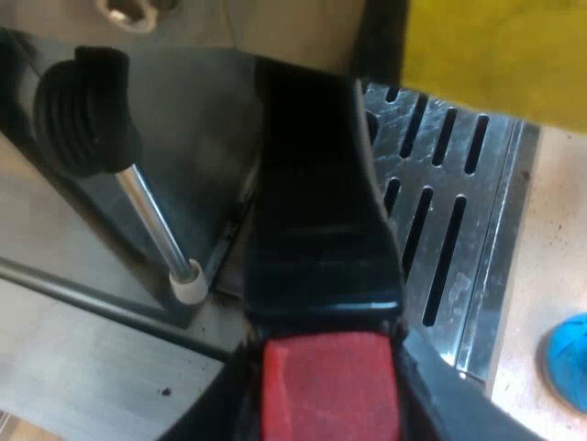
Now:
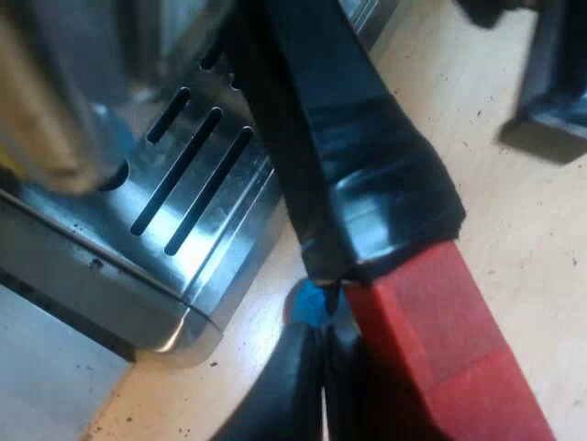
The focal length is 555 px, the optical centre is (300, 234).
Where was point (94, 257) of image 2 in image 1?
hidden
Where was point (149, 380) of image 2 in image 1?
out of view
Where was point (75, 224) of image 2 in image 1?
hidden
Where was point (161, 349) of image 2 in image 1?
hidden
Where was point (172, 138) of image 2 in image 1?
[397, 224]
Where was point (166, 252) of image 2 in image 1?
[425, 324]
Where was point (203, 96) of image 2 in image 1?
[410, 181]
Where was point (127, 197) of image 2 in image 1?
hidden
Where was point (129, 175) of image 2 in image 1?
hidden
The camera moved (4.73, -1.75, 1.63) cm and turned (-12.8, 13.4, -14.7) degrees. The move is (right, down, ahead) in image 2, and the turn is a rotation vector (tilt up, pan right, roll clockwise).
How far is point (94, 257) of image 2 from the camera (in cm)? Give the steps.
In image 1: hidden, so can't triangulate
Estimated depth ≈ 22.2 cm
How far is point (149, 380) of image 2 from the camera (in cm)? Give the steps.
In image 1: out of view, so can't triangulate
Estimated depth ≈ 26.2 cm
